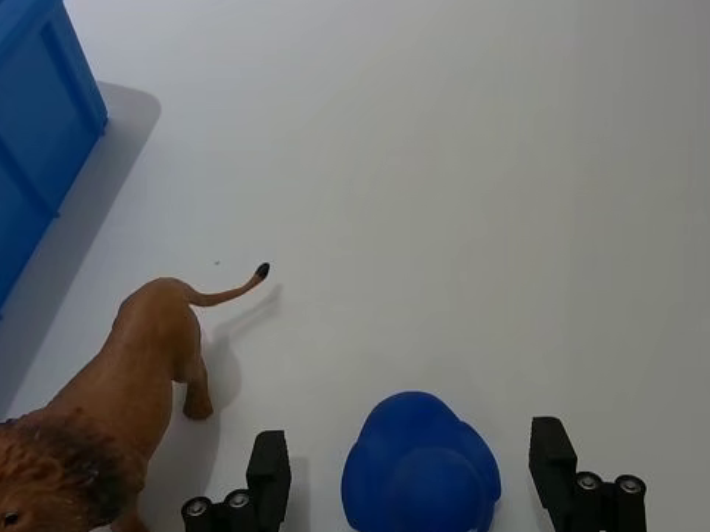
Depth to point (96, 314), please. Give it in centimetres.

about 21.6 centimeters

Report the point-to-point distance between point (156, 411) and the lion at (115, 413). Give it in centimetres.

about 1.3 centimeters

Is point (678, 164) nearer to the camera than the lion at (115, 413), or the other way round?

the lion at (115, 413)

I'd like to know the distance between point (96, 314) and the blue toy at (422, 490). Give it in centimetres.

about 13.7 centimeters

